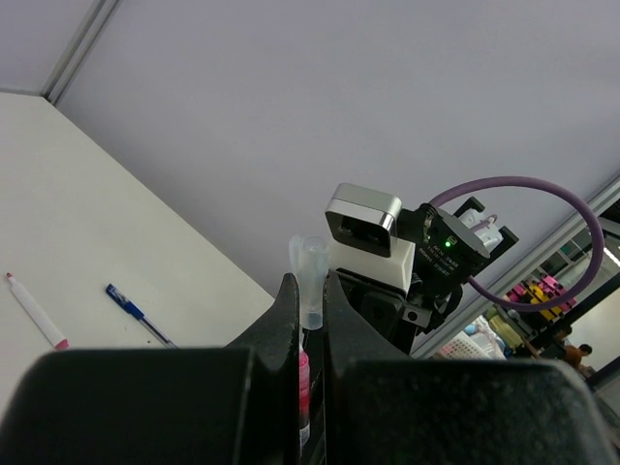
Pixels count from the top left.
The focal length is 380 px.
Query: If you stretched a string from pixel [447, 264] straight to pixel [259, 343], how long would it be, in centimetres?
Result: 23.1 cm
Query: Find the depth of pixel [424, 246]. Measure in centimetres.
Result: 28.7 cm
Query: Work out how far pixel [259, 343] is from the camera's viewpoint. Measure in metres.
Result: 0.082 m
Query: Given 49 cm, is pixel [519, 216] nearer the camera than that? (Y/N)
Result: N
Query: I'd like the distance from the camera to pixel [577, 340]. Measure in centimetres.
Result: 474.4 cm
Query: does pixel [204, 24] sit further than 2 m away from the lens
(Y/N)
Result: N
